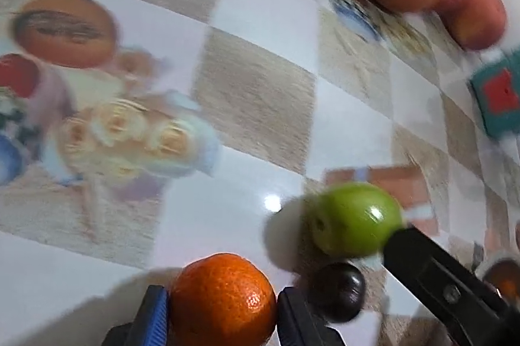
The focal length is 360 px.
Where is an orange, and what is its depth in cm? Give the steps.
Pixel: (220, 299)
Edge pixels: (171, 328), (273, 291)
Apparent size = √((273 - 171)² + (328 - 291)²) = 109 px
Actual size ≈ 3.5 cm
Depth = focal length × actual size / apparent size = 360 × 3.5 / 109 = 11.6 cm
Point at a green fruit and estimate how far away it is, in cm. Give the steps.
Pixel: (352, 219)
Edge pixels: (350, 183), (360, 257)
Apparent size = √((360 - 350)² + (257 - 183)²) = 75 px
Actual size ≈ 3.3 cm
Depth = focal length × actual size / apparent size = 360 × 3.3 / 75 = 15.8 cm
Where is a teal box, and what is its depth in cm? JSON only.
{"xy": [510, 93], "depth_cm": 25.7}
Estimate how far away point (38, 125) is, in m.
0.131
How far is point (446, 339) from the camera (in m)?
0.164
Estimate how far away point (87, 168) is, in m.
0.137
